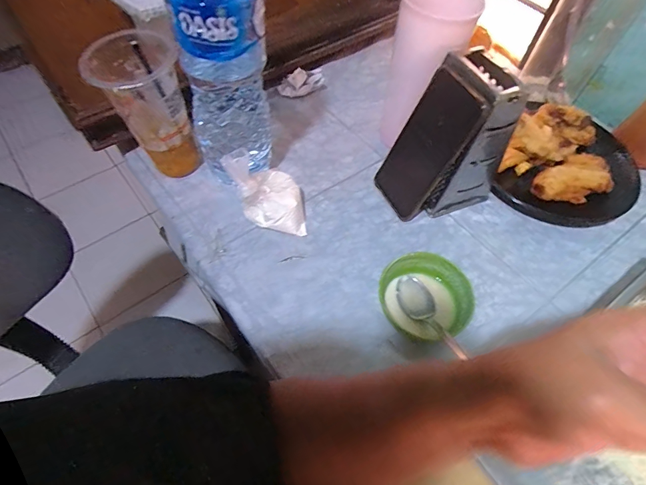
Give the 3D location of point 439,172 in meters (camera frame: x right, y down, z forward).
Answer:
(0.132, -0.078, 0.432)

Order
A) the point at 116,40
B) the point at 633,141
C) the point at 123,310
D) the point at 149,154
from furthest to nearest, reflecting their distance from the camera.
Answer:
the point at 123,310 > the point at 633,141 > the point at 149,154 > the point at 116,40

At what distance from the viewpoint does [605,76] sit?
57.5cm

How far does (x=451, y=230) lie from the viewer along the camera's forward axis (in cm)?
48.1

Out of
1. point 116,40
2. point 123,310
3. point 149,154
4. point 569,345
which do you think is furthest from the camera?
point 123,310

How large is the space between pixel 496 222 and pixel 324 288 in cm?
24.2

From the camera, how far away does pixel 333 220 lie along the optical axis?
0.481 meters

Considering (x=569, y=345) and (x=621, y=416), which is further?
(x=569, y=345)

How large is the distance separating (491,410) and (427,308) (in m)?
0.217

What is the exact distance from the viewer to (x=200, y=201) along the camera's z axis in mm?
488

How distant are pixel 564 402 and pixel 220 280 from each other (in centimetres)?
34.9

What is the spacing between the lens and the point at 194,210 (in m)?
0.474

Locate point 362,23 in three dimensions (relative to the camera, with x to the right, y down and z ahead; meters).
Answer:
(0.067, -0.367, 0.644)

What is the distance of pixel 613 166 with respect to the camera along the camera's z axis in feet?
1.678

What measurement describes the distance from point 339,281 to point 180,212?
0.213 meters

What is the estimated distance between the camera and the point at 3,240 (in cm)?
59.1

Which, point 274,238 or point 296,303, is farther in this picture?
point 274,238

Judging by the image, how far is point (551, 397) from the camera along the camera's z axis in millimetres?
165

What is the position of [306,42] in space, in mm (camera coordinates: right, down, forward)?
(-26, -317, 609)

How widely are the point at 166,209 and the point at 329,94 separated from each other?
31.1 centimetres

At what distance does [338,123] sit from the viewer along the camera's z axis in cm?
57.6

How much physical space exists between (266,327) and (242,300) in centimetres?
4.1

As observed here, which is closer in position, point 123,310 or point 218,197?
point 218,197
